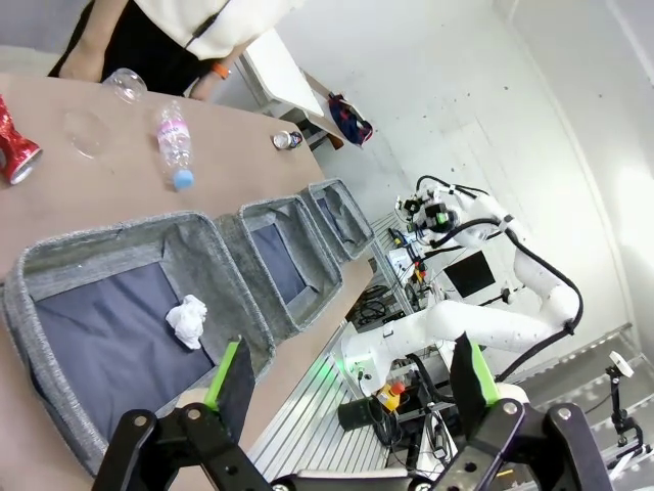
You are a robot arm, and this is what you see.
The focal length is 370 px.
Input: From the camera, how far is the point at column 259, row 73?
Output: 1.181 m
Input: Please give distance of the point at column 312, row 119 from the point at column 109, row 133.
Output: 1.884 m
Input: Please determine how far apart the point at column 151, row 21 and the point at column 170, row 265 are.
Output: 0.485 m
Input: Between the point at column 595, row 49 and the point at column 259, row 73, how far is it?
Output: 2.364 m
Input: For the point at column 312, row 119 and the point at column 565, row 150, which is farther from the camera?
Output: The point at column 565, row 150
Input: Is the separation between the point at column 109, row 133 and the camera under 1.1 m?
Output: Yes
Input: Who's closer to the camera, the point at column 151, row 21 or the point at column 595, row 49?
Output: The point at column 151, row 21
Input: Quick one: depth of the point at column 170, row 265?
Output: 0.473 m
